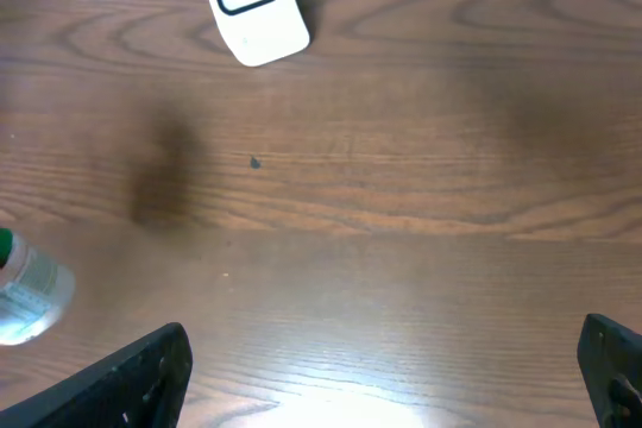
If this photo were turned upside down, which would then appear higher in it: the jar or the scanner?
the jar

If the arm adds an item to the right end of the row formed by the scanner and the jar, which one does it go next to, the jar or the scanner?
the scanner

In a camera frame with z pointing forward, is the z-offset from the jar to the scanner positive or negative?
positive

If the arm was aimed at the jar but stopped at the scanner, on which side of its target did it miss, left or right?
right

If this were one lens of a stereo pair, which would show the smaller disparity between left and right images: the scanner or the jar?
the scanner

